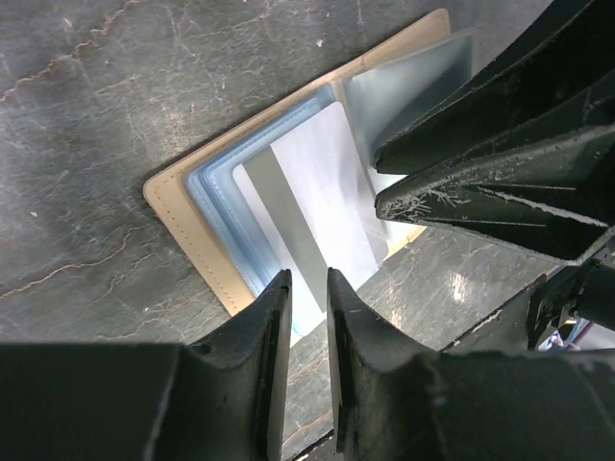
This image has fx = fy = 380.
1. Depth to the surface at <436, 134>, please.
About 15.7 cm.
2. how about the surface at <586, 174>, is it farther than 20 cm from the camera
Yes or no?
No.
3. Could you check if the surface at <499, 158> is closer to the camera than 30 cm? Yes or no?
Yes.
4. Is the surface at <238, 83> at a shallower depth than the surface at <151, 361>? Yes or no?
No.
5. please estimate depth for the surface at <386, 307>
About 23.0 cm.
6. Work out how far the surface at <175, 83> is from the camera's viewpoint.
About 12.3 cm.
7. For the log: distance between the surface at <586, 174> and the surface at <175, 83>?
About 14.1 cm.
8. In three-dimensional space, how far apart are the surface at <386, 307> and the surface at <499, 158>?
About 12.9 cm.
